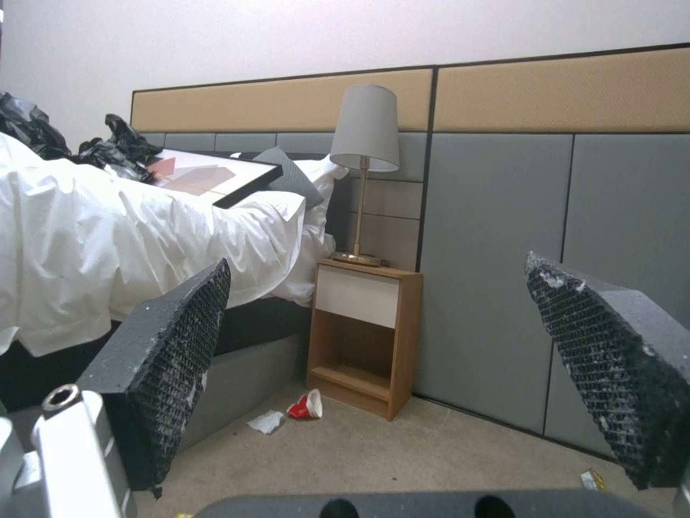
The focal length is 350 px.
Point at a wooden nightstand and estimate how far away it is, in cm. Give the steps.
Location: (365, 315)
Edge pixels: (311, 335), (417, 345)
Apparent size = √((417 - 311)² + (345 - 335)²) = 106 px
Physical size ≈ 46.6 cm
Depth = focal length × physical size / apparent size = 350 × 46.6 / 106 = 153.9 cm
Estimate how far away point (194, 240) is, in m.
0.94
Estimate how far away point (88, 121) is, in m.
2.72
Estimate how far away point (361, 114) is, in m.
1.55
